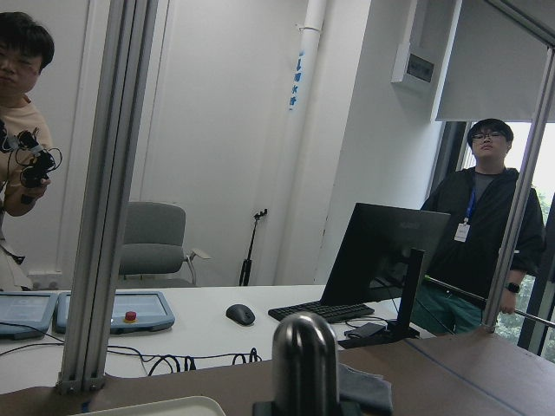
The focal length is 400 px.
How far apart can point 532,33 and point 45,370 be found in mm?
1501

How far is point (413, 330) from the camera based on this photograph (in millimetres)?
1364

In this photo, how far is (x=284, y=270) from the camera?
9.338ft

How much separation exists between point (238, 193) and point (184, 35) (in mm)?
1099

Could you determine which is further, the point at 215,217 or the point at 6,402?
the point at 215,217

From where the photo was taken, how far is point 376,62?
2510 millimetres

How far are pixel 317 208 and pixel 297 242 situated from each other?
295 millimetres

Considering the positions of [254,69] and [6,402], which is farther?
[254,69]

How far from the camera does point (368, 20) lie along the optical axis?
240.9cm

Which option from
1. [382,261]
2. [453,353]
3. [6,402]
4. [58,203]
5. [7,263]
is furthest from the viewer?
[58,203]

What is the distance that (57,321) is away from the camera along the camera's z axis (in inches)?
40.41

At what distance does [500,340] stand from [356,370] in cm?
63.4

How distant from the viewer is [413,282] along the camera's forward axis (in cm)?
124.2

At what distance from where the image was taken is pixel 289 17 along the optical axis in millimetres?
2860

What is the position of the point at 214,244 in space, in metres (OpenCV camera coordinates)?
(-0.460, 0.251, 2.927)

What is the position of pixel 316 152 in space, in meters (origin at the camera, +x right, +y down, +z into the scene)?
(0.256, -0.384, 2.655)

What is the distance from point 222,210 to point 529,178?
2.040 metres

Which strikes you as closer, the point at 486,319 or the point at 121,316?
the point at 121,316

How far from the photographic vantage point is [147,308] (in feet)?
3.874

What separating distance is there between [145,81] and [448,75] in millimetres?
2724

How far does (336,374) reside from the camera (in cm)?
15.0

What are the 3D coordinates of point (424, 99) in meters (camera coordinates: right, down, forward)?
(1.020, -0.775, 2.812)

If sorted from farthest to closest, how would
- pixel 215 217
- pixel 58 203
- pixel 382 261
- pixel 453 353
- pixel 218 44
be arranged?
pixel 215 217 > pixel 218 44 > pixel 58 203 > pixel 382 261 > pixel 453 353
